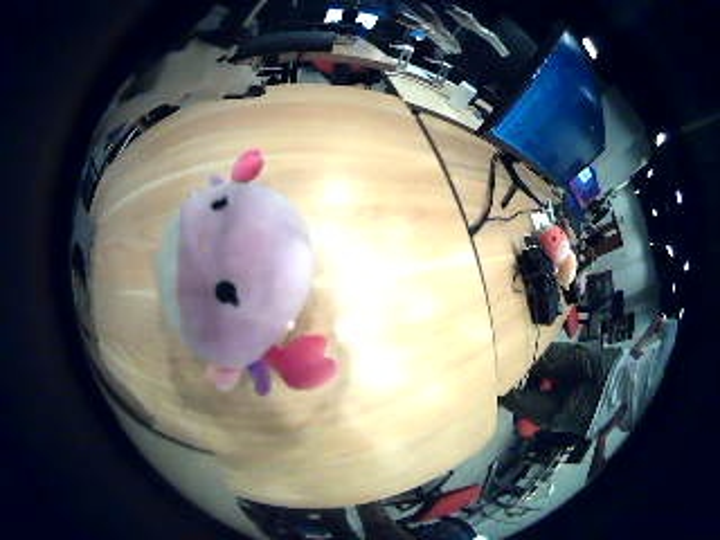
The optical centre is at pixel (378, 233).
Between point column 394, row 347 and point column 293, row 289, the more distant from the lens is point column 394, row 347.
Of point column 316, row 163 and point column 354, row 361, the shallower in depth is point column 354, row 361.
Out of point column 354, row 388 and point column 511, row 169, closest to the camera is point column 354, row 388.
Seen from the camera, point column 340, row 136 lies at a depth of 22.3 cm.
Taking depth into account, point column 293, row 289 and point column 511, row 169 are 75.5 cm apart.
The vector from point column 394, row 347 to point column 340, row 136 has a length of 28.8 cm.
